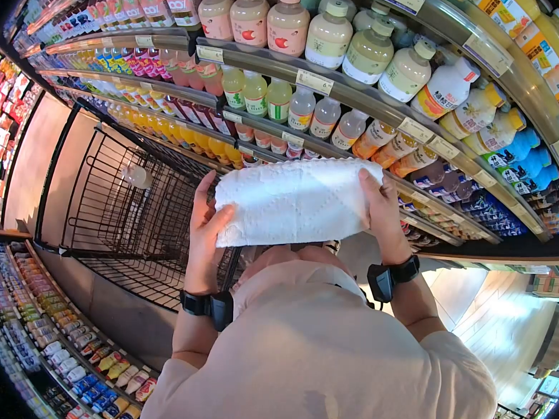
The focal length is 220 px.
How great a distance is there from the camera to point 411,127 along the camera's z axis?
323 millimetres

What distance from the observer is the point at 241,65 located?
1.158 feet

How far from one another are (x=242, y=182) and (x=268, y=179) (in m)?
0.040

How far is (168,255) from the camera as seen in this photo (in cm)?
65.6

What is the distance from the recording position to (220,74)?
472mm

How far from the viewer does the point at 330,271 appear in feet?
1.480

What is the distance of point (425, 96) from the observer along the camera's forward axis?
26.5 centimetres

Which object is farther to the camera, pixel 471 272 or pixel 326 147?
pixel 471 272

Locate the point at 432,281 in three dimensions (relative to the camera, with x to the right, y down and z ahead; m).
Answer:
(1.123, 0.556, 1.279)

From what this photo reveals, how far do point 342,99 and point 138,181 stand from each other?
0.631 m

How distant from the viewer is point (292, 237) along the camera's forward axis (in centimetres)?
30.8

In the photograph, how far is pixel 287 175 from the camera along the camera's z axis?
30.7cm

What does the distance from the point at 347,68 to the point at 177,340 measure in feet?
1.790

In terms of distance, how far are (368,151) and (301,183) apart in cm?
31.7

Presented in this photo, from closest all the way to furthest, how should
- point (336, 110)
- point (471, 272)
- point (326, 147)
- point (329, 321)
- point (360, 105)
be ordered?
point (329, 321) < point (360, 105) < point (336, 110) < point (326, 147) < point (471, 272)

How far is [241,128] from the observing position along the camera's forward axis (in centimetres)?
74.4

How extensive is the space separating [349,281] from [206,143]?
2.967ft

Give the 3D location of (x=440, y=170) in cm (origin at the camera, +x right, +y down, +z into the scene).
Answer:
(41.3, -9.5, 44.7)

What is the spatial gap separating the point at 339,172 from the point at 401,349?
0.247m

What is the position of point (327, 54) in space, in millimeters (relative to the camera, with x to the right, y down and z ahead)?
(74, -246, 279)

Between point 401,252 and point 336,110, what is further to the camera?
point 336,110

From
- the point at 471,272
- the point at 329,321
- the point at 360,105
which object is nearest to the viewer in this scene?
the point at 329,321

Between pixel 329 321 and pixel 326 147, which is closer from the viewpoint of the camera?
pixel 329 321
